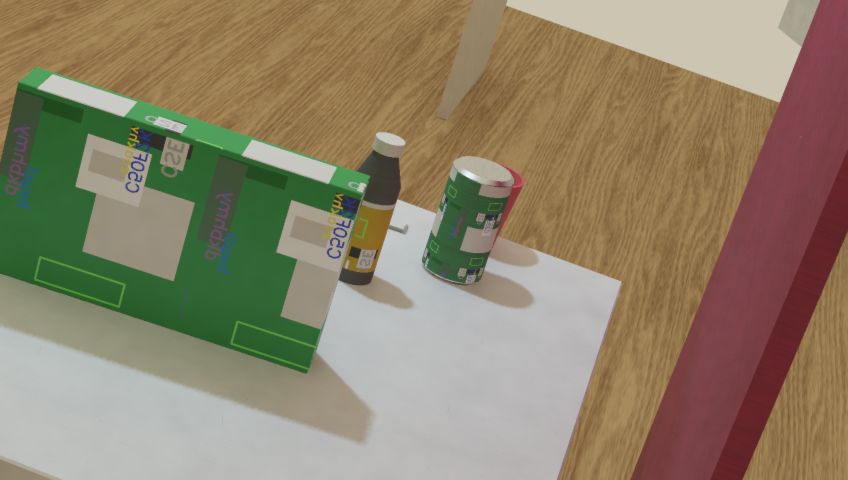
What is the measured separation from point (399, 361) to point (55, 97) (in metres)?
0.403

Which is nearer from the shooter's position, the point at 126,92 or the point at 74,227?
the point at 74,227

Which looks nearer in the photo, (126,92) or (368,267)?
(368,267)

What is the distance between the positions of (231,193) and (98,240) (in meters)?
0.131

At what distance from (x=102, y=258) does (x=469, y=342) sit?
38.2cm

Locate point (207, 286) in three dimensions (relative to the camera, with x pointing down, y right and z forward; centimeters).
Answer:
(4.1, -19.1, 163.0)

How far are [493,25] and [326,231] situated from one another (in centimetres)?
391.6

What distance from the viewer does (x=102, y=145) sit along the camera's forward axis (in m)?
1.593

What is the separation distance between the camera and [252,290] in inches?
64.00

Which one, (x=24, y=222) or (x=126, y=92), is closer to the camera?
(x=24, y=222)

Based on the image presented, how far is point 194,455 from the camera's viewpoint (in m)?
1.470

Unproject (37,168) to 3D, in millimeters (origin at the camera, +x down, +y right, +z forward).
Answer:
(-62, -337, 1608)

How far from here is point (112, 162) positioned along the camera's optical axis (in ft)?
5.242

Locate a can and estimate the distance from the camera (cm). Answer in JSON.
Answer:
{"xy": [467, 220], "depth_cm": 189.2}

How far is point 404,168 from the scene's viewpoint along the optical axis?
15.419ft

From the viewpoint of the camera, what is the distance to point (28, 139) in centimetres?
159.9

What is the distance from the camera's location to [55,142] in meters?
1.597

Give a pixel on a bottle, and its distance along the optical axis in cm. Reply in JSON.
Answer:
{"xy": [374, 209], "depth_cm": 181.7}

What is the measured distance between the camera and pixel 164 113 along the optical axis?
161.5 cm
